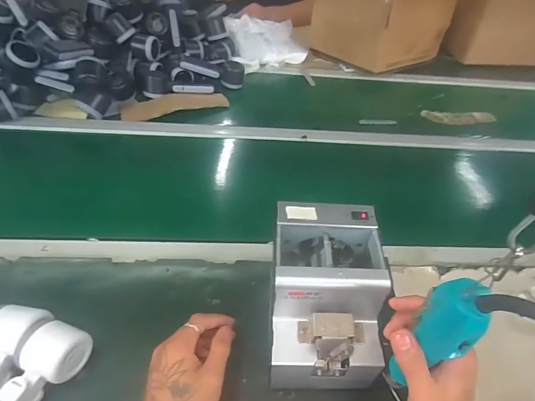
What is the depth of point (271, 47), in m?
1.052
